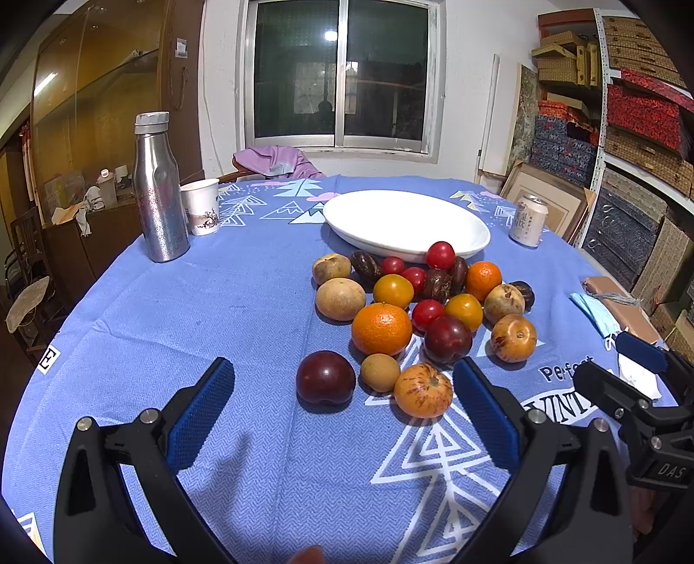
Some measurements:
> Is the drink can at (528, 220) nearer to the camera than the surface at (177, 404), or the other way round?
The surface at (177, 404)
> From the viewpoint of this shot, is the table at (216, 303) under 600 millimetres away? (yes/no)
Yes
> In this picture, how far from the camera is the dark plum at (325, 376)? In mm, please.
About 160 millimetres
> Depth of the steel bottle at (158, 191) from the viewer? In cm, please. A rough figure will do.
About 28 centimetres
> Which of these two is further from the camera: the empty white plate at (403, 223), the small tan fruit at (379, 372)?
The empty white plate
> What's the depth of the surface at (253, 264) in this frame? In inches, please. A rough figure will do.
About 13 inches
